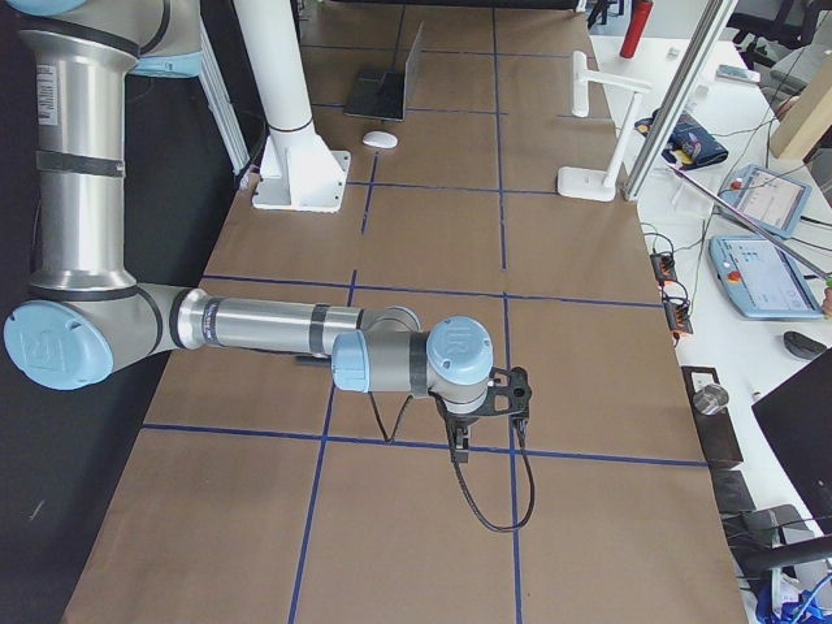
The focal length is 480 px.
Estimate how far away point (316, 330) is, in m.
0.70
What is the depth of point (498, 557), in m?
0.90
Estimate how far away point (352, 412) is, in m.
1.06
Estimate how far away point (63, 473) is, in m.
0.95
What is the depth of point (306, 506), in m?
0.94
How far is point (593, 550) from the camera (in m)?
0.90
